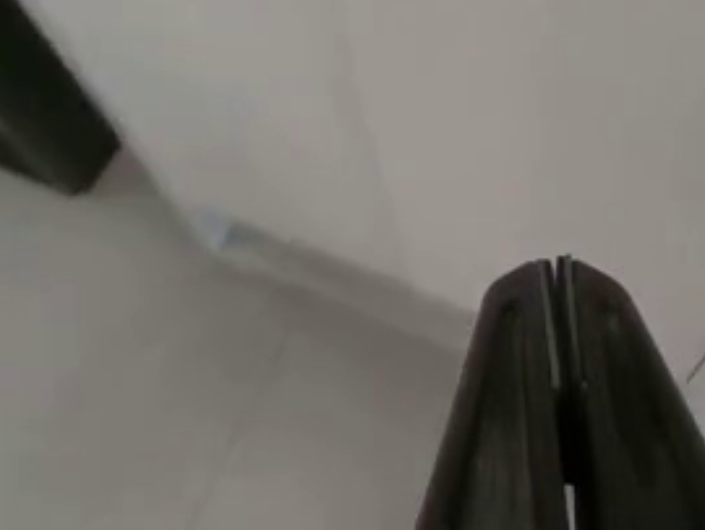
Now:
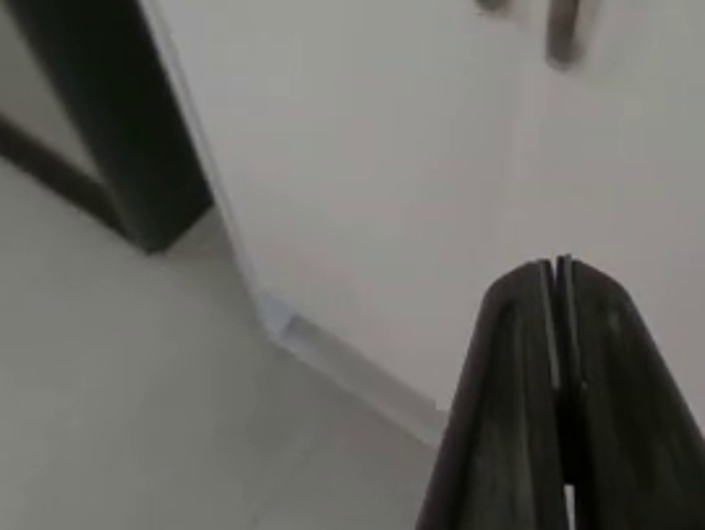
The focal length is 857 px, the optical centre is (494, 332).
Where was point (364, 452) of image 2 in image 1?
[328, 344]
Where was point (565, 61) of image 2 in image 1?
out of view
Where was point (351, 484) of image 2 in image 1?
[322, 377]
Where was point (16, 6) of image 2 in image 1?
out of view
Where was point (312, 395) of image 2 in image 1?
[265, 300]
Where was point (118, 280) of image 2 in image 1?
[49, 228]
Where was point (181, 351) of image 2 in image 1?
[127, 284]
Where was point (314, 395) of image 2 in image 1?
[267, 299]
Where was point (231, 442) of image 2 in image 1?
[196, 362]
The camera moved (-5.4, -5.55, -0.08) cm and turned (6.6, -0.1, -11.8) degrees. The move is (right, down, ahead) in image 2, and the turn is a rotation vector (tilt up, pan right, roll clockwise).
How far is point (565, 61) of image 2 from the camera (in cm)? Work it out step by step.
Same point in image 1: out of view, so can't triangulate
Depth ~ 40.5 cm
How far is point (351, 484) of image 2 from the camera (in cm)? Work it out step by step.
Same point in image 1: (322, 377)
Lens distortion: small
With the camera's turn undone = (322, 377) rotated by (-6.6, 0.1, 11.8) degrees = (306, 440)
Parallax in x = 306 - 351 = -45 px
Pixels from centre = 306 - 494 = -188 px
Depth = (focal length * move right - pixels from centre * move ahead) / parallax = (857 * (-5.4) - (-188) * (-0.08)) / (-45) = (-4627.8 - 15.04) / (-45) = -4642.84 / (-45) = 103.2 cm
